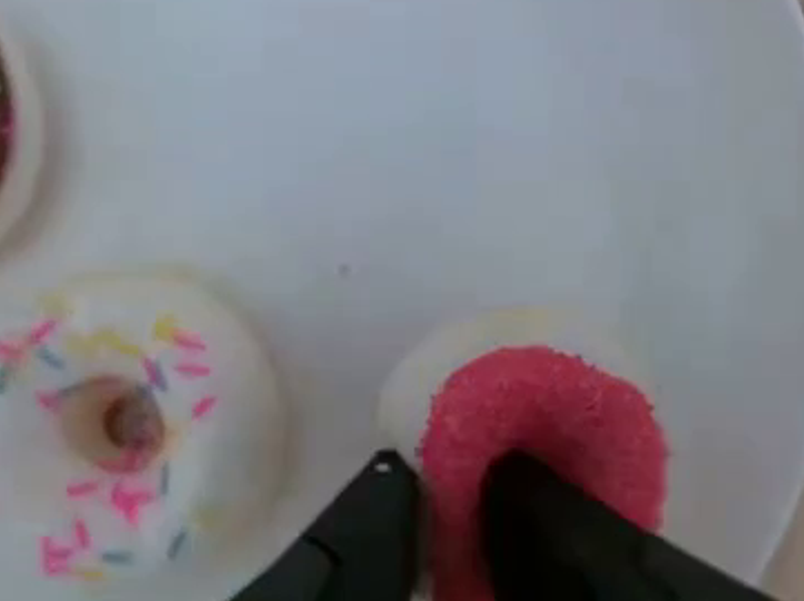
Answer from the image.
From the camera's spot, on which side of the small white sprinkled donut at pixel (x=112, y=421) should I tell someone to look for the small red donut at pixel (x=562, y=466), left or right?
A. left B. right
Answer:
B
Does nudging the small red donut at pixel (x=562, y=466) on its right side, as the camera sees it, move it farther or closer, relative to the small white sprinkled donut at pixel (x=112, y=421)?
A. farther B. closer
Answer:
B
